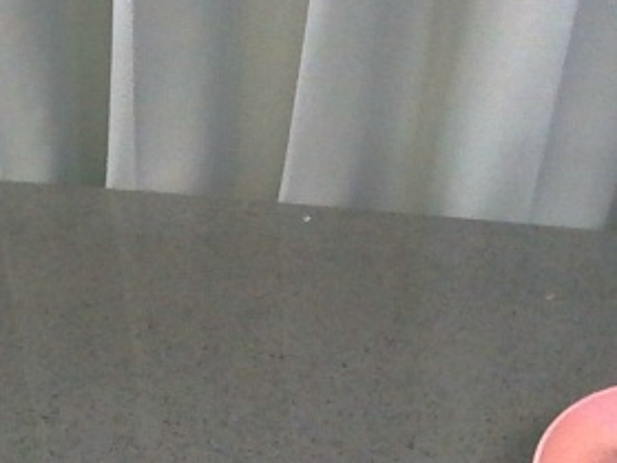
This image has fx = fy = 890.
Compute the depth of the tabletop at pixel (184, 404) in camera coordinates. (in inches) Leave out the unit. 20.0
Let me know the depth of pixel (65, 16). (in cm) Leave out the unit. 71.6
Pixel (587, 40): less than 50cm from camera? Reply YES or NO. NO
